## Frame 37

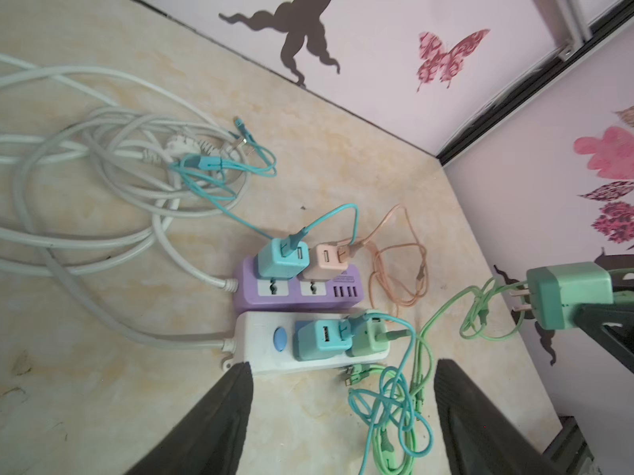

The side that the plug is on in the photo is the right.
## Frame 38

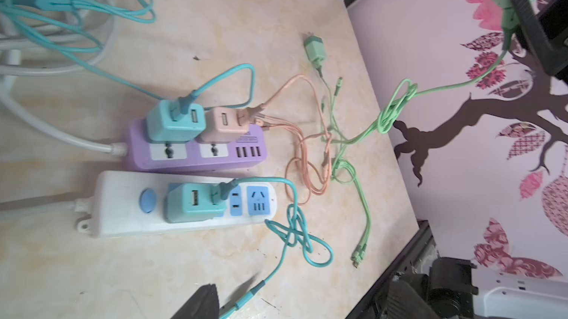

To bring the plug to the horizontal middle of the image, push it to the right.
